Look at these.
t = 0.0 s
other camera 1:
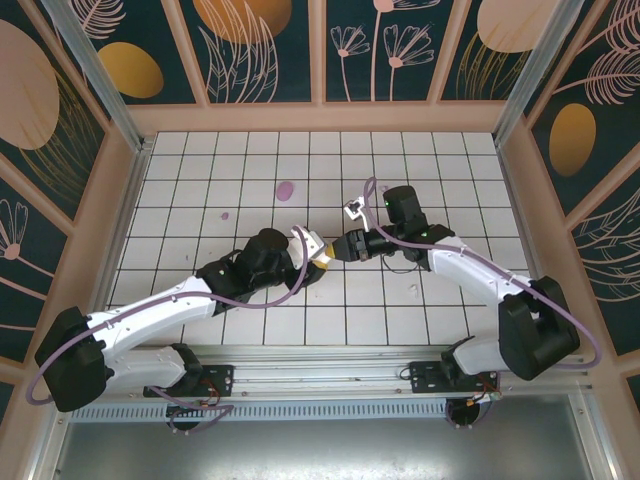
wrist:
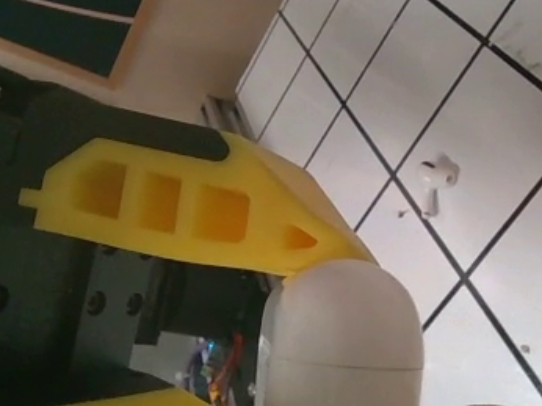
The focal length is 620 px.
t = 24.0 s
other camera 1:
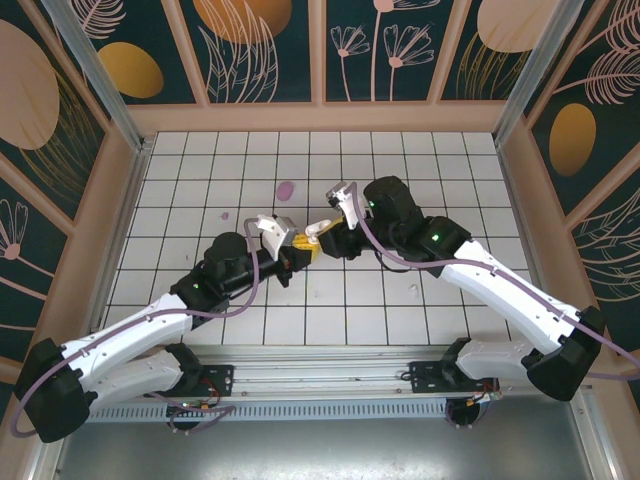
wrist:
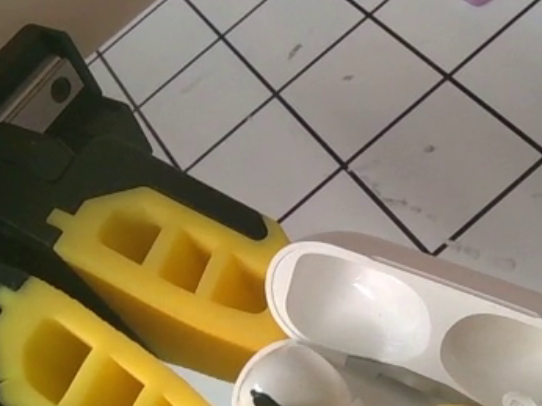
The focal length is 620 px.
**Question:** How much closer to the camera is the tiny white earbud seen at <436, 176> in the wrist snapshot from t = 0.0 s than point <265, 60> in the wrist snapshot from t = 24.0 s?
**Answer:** 0.185 meters

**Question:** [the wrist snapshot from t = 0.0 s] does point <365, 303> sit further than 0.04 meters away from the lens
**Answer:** Yes

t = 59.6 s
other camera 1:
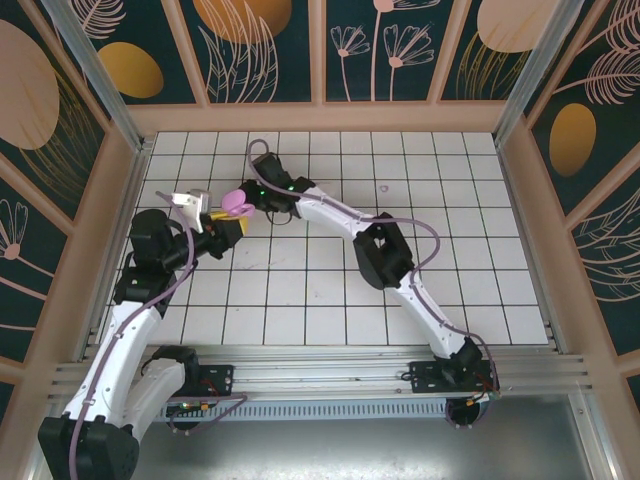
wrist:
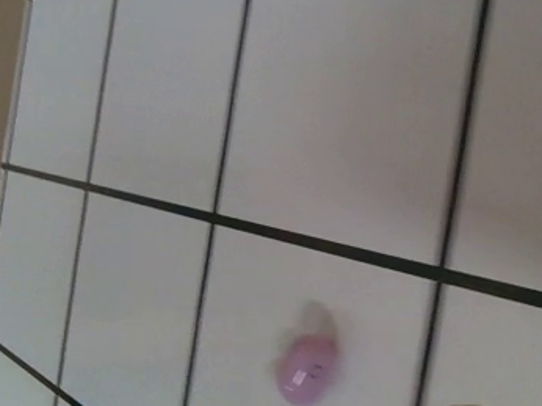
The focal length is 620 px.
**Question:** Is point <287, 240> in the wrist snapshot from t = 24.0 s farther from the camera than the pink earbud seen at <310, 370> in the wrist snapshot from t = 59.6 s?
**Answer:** No

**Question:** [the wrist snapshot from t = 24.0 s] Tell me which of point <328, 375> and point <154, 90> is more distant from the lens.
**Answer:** Point <154, 90>

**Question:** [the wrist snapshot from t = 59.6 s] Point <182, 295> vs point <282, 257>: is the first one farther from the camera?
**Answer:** Yes

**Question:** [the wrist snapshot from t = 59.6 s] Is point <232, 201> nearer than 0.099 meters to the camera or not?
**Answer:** No

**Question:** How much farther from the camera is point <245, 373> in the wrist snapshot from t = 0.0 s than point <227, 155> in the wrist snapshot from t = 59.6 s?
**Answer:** 0.229 meters

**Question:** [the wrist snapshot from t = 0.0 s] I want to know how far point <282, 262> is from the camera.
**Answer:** Roughly 0.113 meters

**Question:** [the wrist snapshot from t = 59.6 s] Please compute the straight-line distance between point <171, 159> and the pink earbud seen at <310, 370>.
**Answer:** Roughly 0.110 meters

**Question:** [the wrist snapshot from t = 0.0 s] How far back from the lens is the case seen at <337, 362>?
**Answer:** Roughly 0.087 meters

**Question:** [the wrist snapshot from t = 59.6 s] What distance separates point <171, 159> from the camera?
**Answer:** Roughly 0.259 meters

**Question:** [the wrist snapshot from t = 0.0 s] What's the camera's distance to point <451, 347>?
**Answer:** Roughly 0.314 meters

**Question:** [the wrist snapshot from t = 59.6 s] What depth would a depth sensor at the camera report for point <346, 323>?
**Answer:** Roughly 0.184 meters

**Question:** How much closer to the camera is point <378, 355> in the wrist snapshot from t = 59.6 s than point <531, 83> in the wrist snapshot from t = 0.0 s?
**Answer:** 0.137 meters

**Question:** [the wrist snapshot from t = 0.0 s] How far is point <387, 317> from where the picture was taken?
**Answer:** Roughly 0.091 meters

